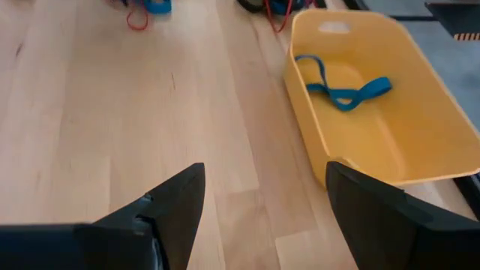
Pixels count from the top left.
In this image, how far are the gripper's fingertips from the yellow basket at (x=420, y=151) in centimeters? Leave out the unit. 25.1
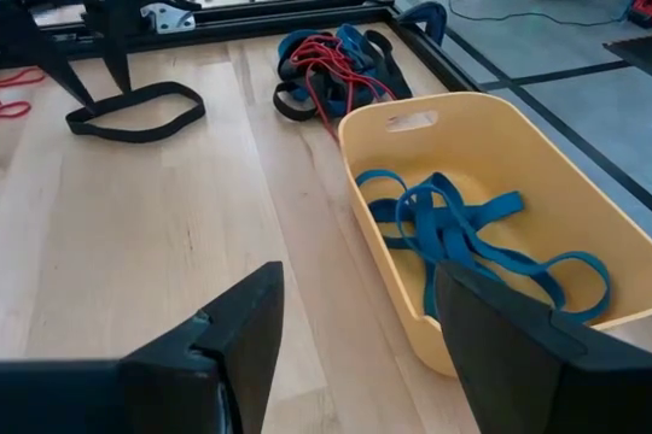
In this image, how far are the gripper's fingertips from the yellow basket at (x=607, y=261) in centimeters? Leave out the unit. 21.8
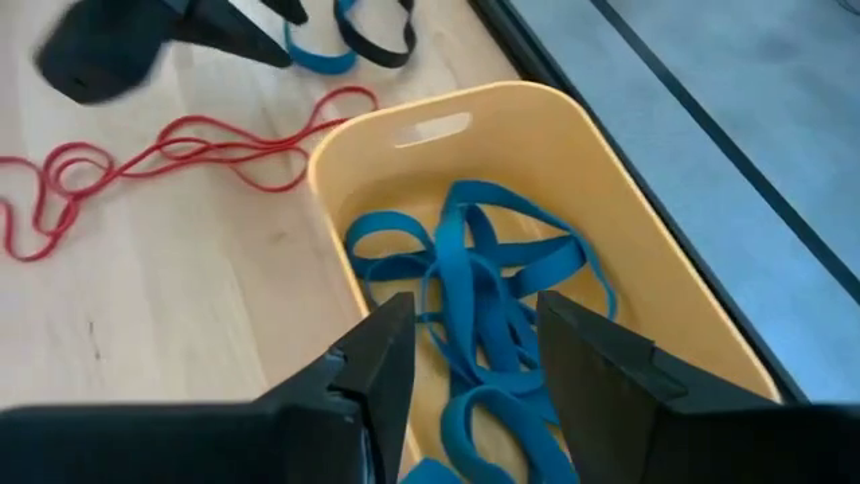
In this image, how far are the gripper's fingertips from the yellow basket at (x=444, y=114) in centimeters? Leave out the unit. 14.1
